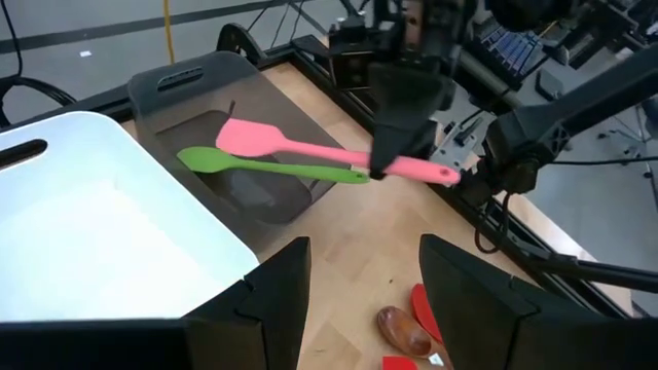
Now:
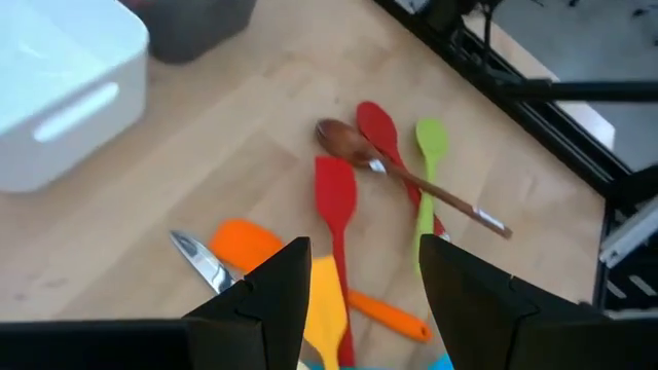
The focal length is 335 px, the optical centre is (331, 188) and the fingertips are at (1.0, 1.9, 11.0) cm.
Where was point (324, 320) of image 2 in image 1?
out of view
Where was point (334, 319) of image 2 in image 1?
out of view
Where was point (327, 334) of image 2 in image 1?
out of view
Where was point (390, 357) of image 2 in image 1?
out of view
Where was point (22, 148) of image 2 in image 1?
out of view
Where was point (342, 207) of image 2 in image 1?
out of view
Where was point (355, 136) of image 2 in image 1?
[412, 324]
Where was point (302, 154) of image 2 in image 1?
[366, 348]
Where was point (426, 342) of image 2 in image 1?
out of view
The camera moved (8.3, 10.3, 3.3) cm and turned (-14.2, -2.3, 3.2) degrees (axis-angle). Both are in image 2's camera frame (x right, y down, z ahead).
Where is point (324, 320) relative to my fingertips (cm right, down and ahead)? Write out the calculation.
Match in image 1: out of view, so can't triangulate
Depth ≈ 23.5 cm
Right of the camera = (x - centre x) * depth / focal length = (324 - 331) * 23.5 / 335 = -0.5 cm
Down from the camera = (y - centre y) * depth / focal length = (320 - 188) * 23.5 / 335 = 9.3 cm
Offset = (right, down, depth) - fingertips = (-0.5, 9.3, 23.5) - (1.0, 1.9, 11.0) = (-1.5, 7.4, 12.5) cm
Would closing now pinch that exact spot? no
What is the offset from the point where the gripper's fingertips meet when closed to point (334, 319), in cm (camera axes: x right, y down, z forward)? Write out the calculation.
Match in image 1: out of view, so can't triangulate
Depth ≈ 23.8 cm
Right of the camera = (x - centre x) * depth / focal length = (334 - 331) * 23.8 / 335 = 0.2 cm
Down from the camera = (y - centre y) * depth / focal length = (319 - 188) * 23.8 / 335 = 9.3 cm
Offset = (right, down, depth) - fingertips = (0.2, 9.3, 23.8) - (1.0, 1.9, 11.0) = (-0.8, 7.4, 12.8) cm
Would closing now pinch that exact spot? no
